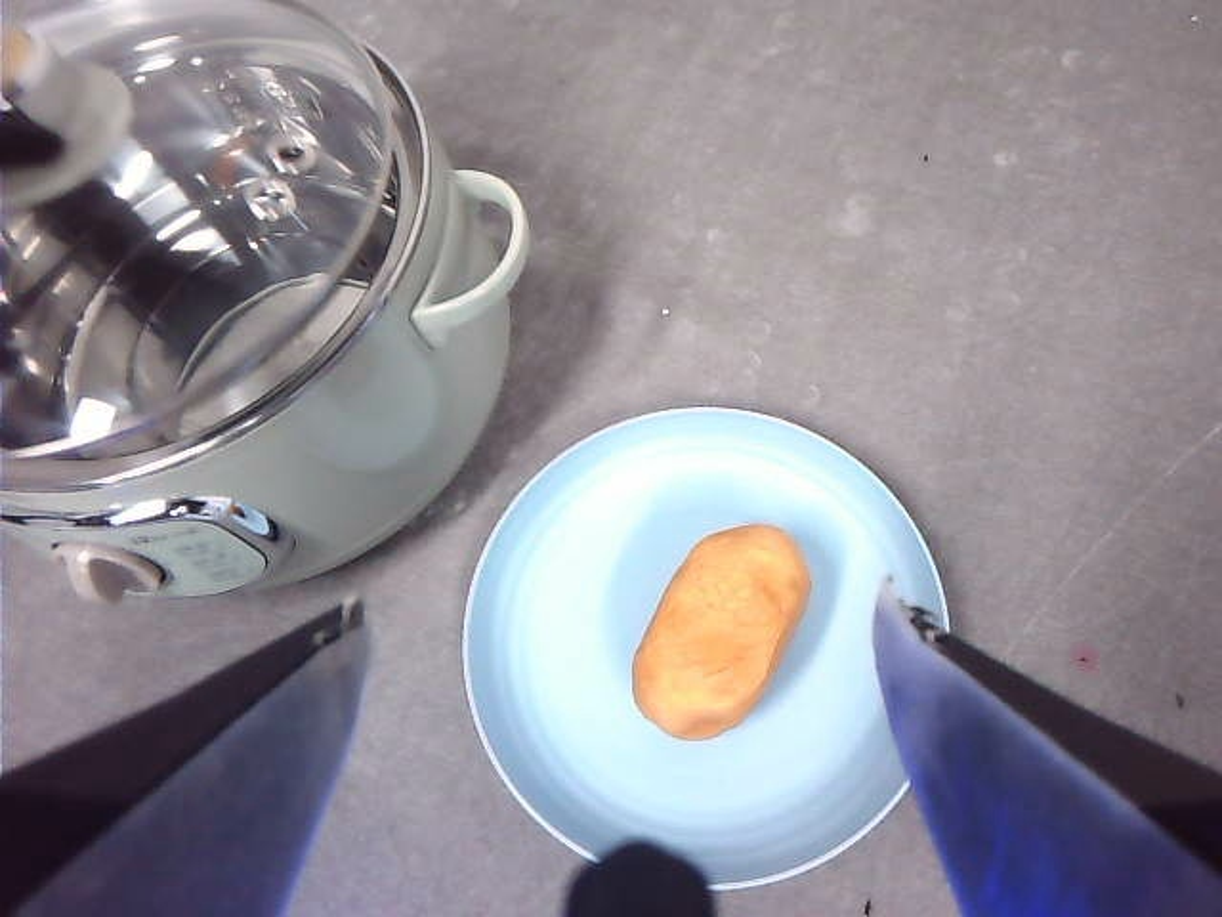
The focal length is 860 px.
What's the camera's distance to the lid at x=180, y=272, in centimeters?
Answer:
44.3 centimeters
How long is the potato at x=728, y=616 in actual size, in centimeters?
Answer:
9.0 centimeters
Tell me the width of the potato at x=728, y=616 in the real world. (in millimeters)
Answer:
49 millimeters
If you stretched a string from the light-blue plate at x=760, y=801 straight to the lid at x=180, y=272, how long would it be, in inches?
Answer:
14.9 inches
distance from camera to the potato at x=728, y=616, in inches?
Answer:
12.7 inches
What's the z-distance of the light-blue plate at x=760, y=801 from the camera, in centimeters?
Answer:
34.2 centimeters
